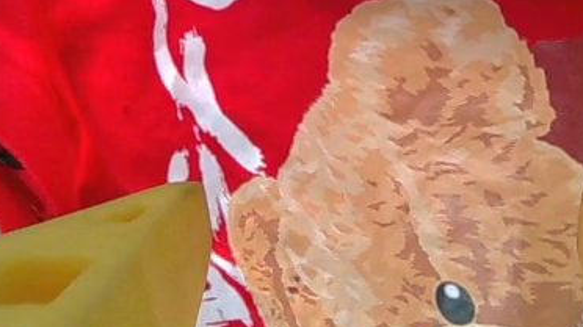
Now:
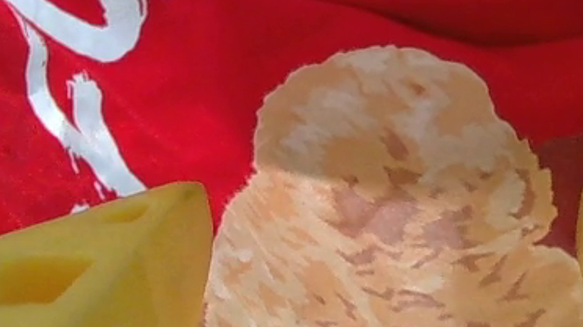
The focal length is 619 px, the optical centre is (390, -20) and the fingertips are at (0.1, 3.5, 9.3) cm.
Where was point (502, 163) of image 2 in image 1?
[508, 59]
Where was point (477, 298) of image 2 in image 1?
[492, 170]
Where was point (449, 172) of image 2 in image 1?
[471, 67]
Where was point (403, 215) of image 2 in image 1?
[439, 102]
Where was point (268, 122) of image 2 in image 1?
[340, 42]
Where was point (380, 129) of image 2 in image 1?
[421, 40]
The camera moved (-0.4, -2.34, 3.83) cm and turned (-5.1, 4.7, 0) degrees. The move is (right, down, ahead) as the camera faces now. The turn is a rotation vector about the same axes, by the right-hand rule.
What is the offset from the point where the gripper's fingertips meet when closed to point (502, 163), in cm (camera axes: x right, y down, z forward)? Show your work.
In image 1: (508, 59)
Lens distortion: small
Without the rotation = (508, 59) rotated by (5.1, -4.7, 0) degrees = (455, 3)
Shift in y = 3 − 163 = -160 px
Pixels from centre = 3 − (-20) = 23 px
Depth = (focal length × move down − pixels from centre × move ahead) / shift = (619 × (-2.34) − 23 × 3.83) / (-160) = (-1448.46 − 88.09) / (-160) = -1536.55 / (-160) = 9.6 cm
Right of the camera = (x − centre x) × depth / focal length = (502 − 390) × 9.6 / 619 = 1.7 cm
Down from the camera = (y − centre y) × depth / focal length = (163 − (-20)) × 9.6 / 619 = 2.8 cm
Offset = (right, down, depth) − fingertips = (1.7, 2.8, 9.6) − (0.1, 3.5, 9.3) = (1.6, -0.7, 0.3) cm
Between the fingers? maybe
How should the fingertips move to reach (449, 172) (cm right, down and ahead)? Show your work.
In image 1: (471, 67)
Lens distortion: small
Without the rotation = (471, 67) rotated by (5.1, -4.7, 0) degrees = (419, 11)
Shift in y = 11 − 172 = -161 px
Pixels from centre = 11 − (-20) = 31 px
Depth = (focal length × move down − pixels from centre × move ahead) / shift = (619 × (-2.34) − 31 × 3.83) / (-161) = (-1448.46 − 118.73) / (-161) = -1567.19 / (-161) = 9.7 cm
Right of the camera = (x − centre x) × depth / focal length = (449 − 390) × 9.7 / 619 = 0.9 cm
Down from the camera = (y − centre y) × depth / focal length = (172 − (-20)) × 9.7 / 619 = 3.0 cm
Offset = (right, down, depth) − fingertips = (0.9, 3.0, 9.7) − (0.1, 3.5, 9.3) = (0.8, -0.5, 0.4) cm
Between the fingers? maybe
